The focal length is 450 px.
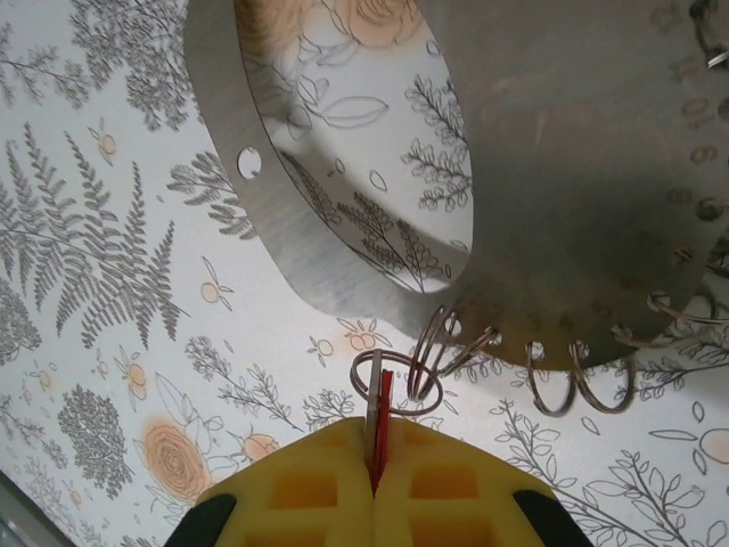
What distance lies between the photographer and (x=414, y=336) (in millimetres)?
133

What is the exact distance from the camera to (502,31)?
10.3 centimetres

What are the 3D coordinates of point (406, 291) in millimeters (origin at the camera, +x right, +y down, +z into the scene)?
(11, 5, 131)

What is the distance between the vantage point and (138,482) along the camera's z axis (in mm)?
218

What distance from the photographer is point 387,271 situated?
5.20 inches

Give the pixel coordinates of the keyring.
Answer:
[553, 410]

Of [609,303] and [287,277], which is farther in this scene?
[287,277]

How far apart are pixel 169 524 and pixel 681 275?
0.236 m

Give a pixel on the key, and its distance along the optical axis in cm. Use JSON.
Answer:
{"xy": [383, 408], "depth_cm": 8.2}

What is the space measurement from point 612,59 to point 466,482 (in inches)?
3.55

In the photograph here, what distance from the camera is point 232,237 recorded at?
0.514 ft

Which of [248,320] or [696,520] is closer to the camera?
[696,520]

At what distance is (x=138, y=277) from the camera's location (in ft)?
0.606

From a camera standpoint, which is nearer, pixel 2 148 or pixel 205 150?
pixel 205 150

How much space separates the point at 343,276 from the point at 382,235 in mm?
19

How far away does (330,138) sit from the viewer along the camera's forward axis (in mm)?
131

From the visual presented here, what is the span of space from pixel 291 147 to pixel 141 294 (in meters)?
0.098

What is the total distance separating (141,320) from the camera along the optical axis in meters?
0.190

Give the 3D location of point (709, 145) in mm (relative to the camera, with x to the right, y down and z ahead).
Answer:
(70, -26, 90)
